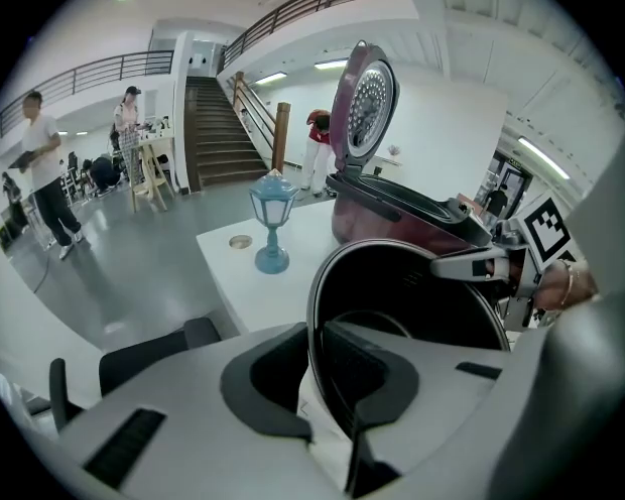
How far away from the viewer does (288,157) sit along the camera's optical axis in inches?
136.26

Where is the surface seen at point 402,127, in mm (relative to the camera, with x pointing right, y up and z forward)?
(1440, 1966, 1821)

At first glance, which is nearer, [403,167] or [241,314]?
[241,314]

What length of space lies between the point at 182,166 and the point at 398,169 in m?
3.070

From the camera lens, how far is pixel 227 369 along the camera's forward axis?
0.049 metres

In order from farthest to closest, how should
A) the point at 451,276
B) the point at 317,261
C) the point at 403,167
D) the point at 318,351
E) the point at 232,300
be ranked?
the point at 403,167, the point at 317,261, the point at 232,300, the point at 451,276, the point at 318,351

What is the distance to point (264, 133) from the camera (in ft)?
7.572

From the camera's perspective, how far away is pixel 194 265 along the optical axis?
0.937 m

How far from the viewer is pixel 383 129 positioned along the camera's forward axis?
1.169ft

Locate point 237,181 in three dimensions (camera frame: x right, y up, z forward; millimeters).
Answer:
(-1159, 1049, 2098)

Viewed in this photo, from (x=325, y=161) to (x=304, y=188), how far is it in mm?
523

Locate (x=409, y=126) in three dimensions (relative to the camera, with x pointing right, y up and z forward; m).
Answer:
(1.529, 1.951, 1.748)

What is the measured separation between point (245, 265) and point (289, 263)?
0.097 metres

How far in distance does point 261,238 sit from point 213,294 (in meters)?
0.718

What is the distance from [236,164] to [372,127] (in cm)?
254.3

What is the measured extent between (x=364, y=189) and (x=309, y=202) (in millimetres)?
1864

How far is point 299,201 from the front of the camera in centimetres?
200.3

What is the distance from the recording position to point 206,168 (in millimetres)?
1842

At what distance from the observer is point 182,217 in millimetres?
1276

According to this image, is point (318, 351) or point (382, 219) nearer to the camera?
point (318, 351)

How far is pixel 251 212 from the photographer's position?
1576 millimetres

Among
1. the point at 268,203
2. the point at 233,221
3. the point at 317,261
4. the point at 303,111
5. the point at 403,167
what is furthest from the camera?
the point at 303,111

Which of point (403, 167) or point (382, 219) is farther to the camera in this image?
point (403, 167)
